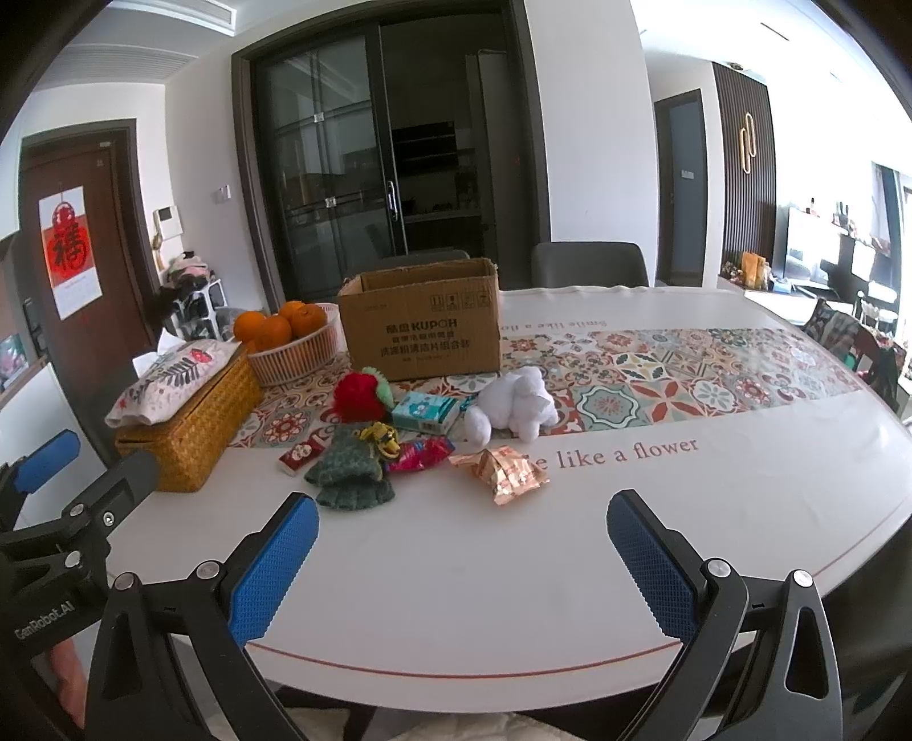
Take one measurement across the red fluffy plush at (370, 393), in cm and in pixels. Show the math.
Physical size: about 7.1 cm
Endpoints: (333, 395), (393, 393)
Size in pixels = sqrt((393 - 333)^2 + (395 - 393)^2) = 60 px
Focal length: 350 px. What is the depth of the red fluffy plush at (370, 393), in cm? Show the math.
Depth = focal length * physical size / size in pixels = 350 * 7.1 / 60 = 41.4 cm
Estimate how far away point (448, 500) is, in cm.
30.8
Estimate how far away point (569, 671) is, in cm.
16.5
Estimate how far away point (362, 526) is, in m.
0.287
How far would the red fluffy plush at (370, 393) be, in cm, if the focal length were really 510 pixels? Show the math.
Depth = focal length * physical size / size in pixels = 510 * 7.1 / 60 = 60.4 cm
